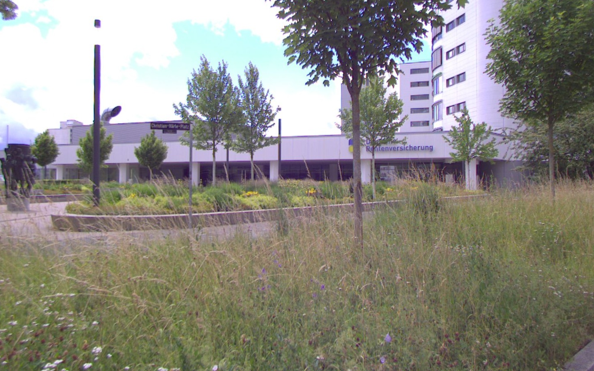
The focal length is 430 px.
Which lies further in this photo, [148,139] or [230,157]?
[230,157]

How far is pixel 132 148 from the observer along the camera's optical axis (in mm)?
50482

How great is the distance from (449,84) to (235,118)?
132 ft

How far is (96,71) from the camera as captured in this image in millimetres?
13204

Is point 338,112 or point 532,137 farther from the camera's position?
point 338,112

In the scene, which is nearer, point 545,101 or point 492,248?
point 492,248

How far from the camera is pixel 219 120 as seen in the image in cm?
1996

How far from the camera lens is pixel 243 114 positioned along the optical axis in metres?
23.9

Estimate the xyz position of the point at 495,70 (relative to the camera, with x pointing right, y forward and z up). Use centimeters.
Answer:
(562, 1247, 315)

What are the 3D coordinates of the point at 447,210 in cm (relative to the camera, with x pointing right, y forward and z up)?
(290, 849, -47)

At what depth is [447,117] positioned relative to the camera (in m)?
53.1

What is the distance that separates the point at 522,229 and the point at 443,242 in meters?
1.53

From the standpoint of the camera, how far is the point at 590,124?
17.7 m

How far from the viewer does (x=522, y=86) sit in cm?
1233

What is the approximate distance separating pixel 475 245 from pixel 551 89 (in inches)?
248

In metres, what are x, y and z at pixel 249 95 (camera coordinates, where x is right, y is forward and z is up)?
(-2.51, 22.34, 4.52)

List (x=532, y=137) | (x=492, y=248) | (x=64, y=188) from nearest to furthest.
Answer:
1. (x=492, y=248)
2. (x=532, y=137)
3. (x=64, y=188)

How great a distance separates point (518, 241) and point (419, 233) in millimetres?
1485

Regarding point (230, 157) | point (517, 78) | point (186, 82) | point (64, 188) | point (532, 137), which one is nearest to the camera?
point (517, 78)

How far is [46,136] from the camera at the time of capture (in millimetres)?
35647

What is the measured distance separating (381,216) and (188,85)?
1538 cm

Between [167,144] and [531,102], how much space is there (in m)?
42.8

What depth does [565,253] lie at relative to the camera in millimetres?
6548
